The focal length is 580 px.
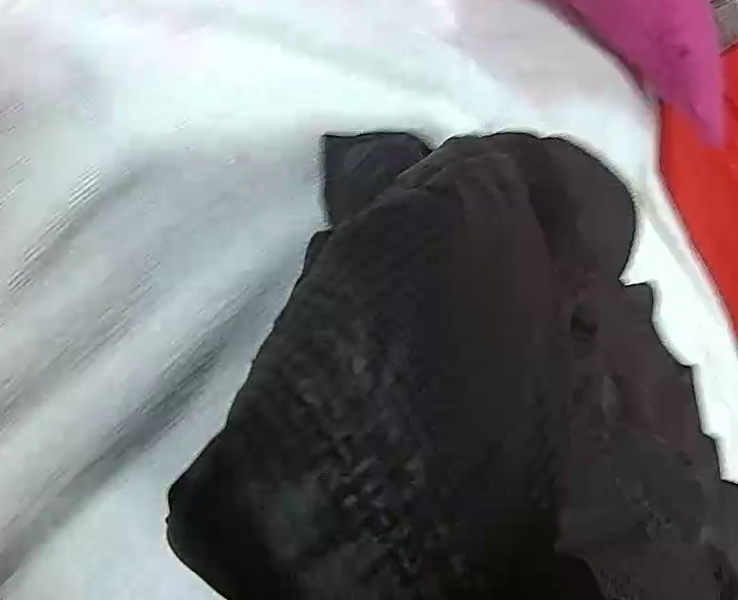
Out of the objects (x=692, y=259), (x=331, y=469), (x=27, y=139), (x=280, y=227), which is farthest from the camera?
(x=692, y=259)

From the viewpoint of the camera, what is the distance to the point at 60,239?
0.465 feet

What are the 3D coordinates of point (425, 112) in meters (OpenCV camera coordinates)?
(0.029, -0.100, 0.298)

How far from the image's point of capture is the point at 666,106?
72.1cm

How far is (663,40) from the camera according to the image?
0.420 meters

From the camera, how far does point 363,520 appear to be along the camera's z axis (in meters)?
0.081

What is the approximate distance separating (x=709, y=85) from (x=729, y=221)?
1.174 ft

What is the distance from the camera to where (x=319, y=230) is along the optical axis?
20.6cm

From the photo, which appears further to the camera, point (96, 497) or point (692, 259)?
point (692, 259)

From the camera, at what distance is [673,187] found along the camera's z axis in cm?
71.0

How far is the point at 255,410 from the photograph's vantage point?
88 mm

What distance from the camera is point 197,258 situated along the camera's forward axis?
0.553ft

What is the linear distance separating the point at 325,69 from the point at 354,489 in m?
0.212

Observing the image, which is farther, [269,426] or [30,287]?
[30,287]

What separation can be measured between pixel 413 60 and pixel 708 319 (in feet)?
1.661

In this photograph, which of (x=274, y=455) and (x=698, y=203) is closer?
(x=274, y=455)

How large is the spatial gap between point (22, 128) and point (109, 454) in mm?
98

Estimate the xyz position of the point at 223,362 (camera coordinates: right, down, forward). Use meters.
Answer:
(-0.042, 0.017, 0.162)

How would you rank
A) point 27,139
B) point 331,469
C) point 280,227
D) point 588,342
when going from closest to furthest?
point 331,469
point 27,139
point 280,227
point 588,342

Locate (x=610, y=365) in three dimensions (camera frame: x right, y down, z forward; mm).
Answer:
(114, 29, 257)

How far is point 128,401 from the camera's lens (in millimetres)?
139

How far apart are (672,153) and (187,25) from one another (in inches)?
28.01

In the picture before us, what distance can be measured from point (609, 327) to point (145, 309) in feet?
0.704
